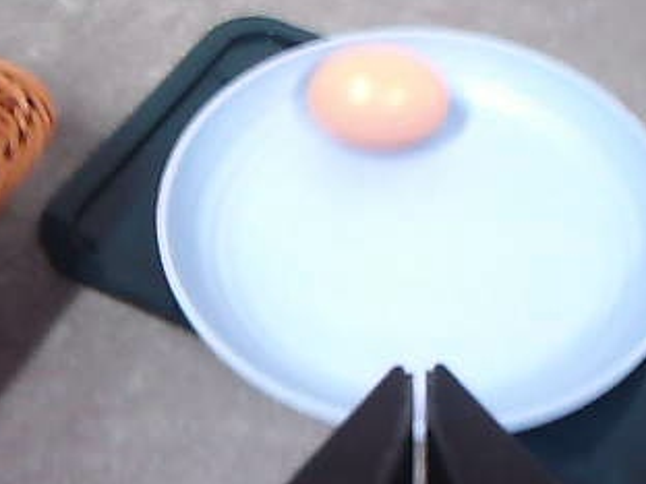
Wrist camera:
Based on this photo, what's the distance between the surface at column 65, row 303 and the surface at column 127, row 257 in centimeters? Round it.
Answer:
3 centimeters or so.
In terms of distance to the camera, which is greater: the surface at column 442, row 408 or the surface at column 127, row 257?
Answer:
The surface at column 127, row 257 is farther.
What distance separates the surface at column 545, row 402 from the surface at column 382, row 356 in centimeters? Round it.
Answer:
Estimated: 6 centimeters.
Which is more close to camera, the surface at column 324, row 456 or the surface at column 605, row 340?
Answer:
The closer one is the surface at column 324, row 456.
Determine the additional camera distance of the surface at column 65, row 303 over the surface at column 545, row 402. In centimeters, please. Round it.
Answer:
Approximately 6 centimeters.
